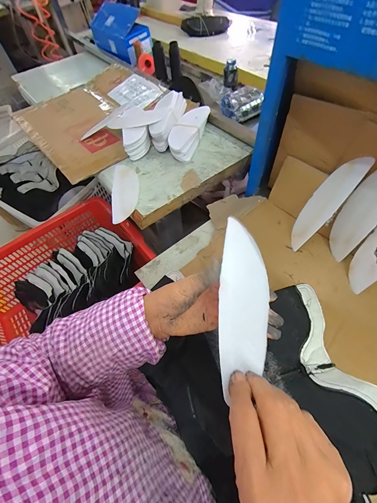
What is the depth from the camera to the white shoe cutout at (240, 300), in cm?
27.1
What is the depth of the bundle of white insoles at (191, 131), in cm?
70.8
